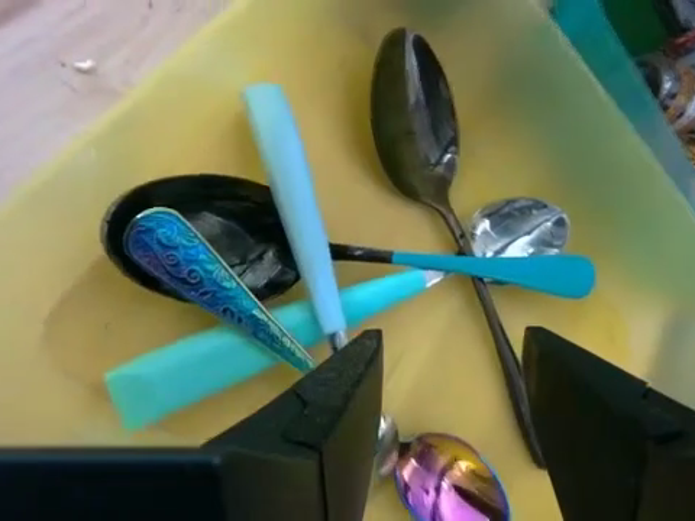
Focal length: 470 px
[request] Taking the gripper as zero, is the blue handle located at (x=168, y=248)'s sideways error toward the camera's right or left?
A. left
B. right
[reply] A.
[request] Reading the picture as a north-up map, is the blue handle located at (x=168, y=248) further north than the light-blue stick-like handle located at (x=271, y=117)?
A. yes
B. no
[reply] B.
